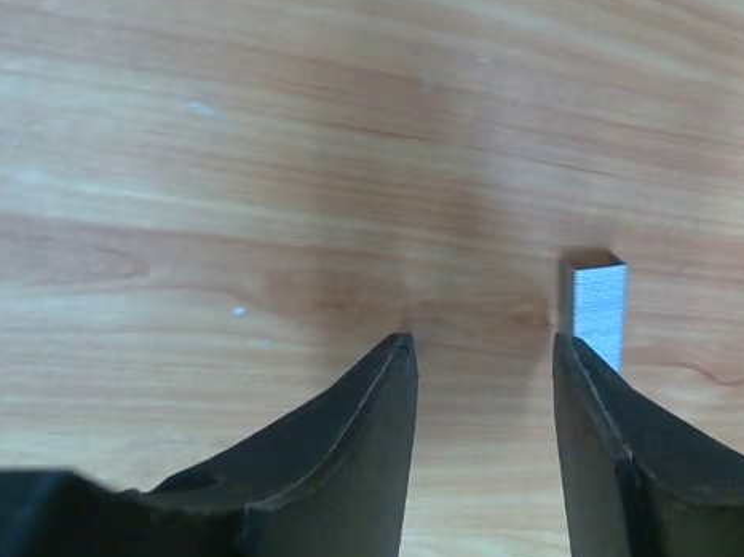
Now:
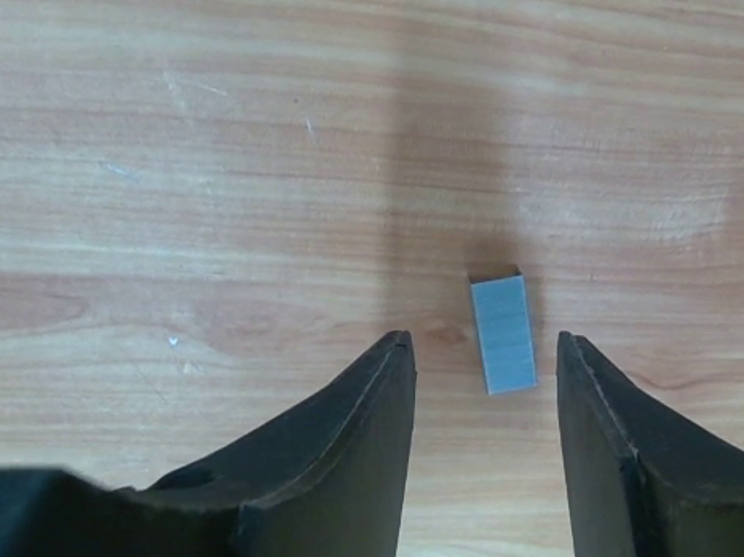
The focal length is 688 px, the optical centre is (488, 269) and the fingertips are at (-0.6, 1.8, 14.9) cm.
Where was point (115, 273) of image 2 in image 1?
[183, 229]
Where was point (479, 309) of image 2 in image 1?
[580, 295]
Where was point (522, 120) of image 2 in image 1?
[645, 101]
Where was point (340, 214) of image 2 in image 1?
[445, 183]
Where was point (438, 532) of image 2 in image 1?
[487, 520]
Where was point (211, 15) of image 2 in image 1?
out of view
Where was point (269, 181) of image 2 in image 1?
[373, 138]
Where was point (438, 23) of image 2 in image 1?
out of view
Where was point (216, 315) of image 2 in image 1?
[291, 284]
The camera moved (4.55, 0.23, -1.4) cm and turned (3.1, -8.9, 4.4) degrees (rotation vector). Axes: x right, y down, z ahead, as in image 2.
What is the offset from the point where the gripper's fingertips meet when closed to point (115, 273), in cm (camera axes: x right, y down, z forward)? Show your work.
Same point in image 1: (183, 229)
Lens distortion: small
Without the rotation = (183, 229) rotated by (-3.1, 8.9, -4.4) degrees = (303, 286)
Parallax in x = 303 - 115 = 188 px
Pixels from centre = 303 - 488 = -185 px
Depth = (focal length × move right - pixels from centre × move ahead) / parallax = (688 × 4.55 - (-185) × (-1.4)) / 188 = (3130.4 - 259) / 188 = 2871.4 / 188 = 15.3 cm
Right of the camera = (x - centre x) × depth / focal length = (115 - 488) × 15.3 / 688 = -8.3 cm
Down from the camera = (y - centre y) × depth / focal length = (273 - 269) × 15.3 / 688 = 0.1 cm
Offset = (right, down, depth) - fingertips = (-8.3, 0.1, 15.3) - (-0.6, 1.8, 14.9) = (-7.7, -1.7, 0.4) cm
Between the fingers? no
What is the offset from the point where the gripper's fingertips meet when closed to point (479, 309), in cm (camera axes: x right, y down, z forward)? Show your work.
Same point in image 1: (580, 295)
Lens distortion: small
Without the rotation = (580, 295) rotated by (-3.1, 8.9, -4.4) degrees = (696, 322)
Parallax in x = 696 - 479 = 217 px
Pixels from centre = 696 - 488 = 208 px
Depth = (focal length × move right - pixels from centre × move ahead) / parallax = (688 × 4.55 - 208 × (-1.4)) / 217 = (3130.4 - (-291.2)) / 217 = 3421.6 / 217 = 15.8 cm
Right of the camera = (x - centre x) × depth / focal length = (479 - 488) × 15.8 / 688 = -0.2 cm
Down from the camera = (y - centre y) × depth / focal length = (309 - 269) × 15.8 / 688 = 0.9 cm
Offset = (right, down, depth) - fingertips = (-0.2, 0.9, 15.8) - (-0.6, 1.8, 14.9) = (0.4, -0.9, 0.9) cm
Between the fingers? maybe
